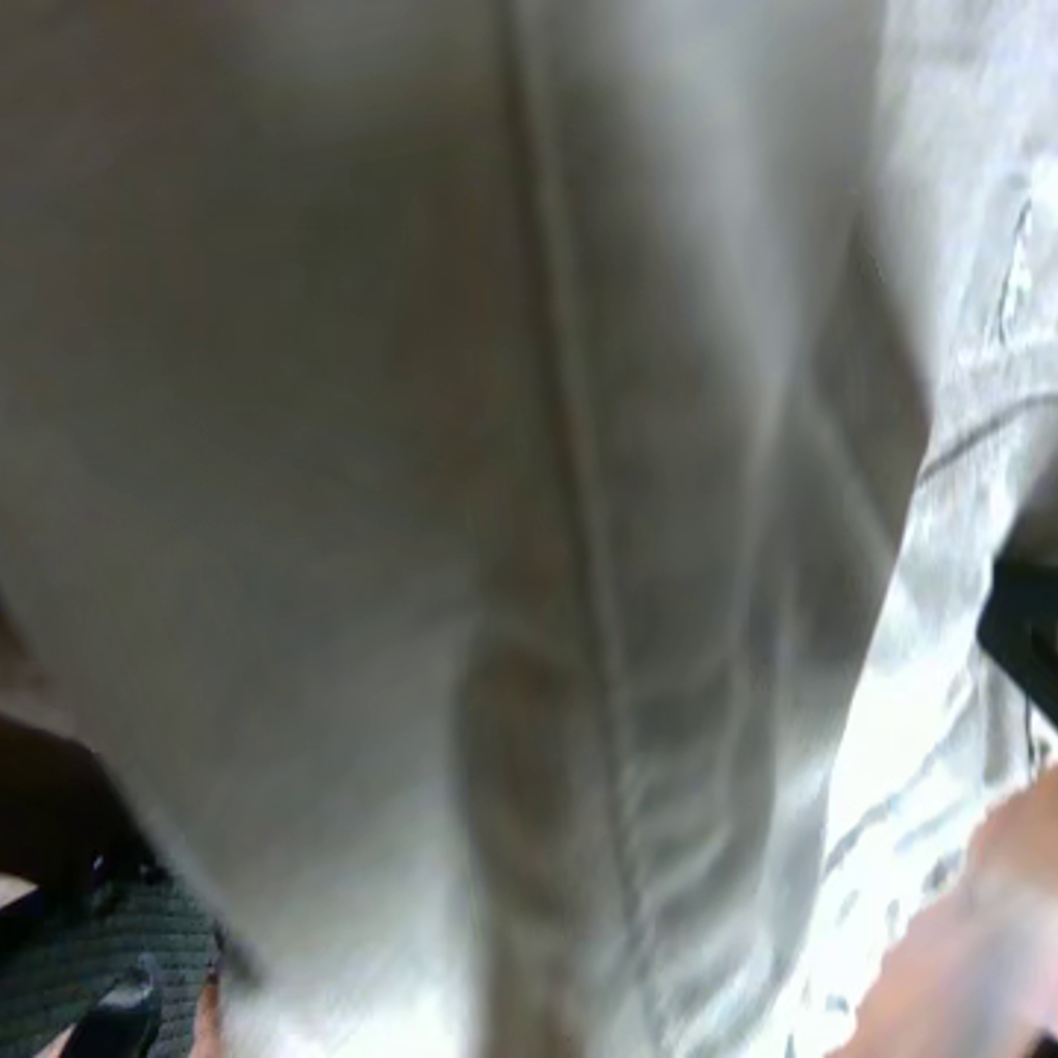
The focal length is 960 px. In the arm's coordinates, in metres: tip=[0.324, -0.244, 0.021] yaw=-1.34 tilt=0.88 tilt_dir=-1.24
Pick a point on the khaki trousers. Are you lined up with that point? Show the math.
Khaki trousers: pixel (454, 442)
Where the gripper would land, going straight down: (433, 737)
Offset right in the image ≈ 0.005 m
Offset up in the image ≈ 0.037 m
Image right, in the arm's axes = (cos(yaw), sin(yaw)) = (cos(-1.34), sin(-1.34)) = (0.229, -0.973)
Image up, in the arm's axes = (-sin(yaw), cos(yaw)) = (0.973, 0.229)
Move = offset right × image right + offset up × image up = 0.005 × (0.229, -0.973) + 0.037 × (0.973, 0.229) = (0.037, 0.004) m
New position = tip + move = (0.324, -0.244) + (0.037, 0.004) = (0.361, -0.240) m
Distance to move = √(0.037² + 0.004²) = 0.037 m
Lined up (within 0.02 m)? 0.037 ≥ 0.02, so no
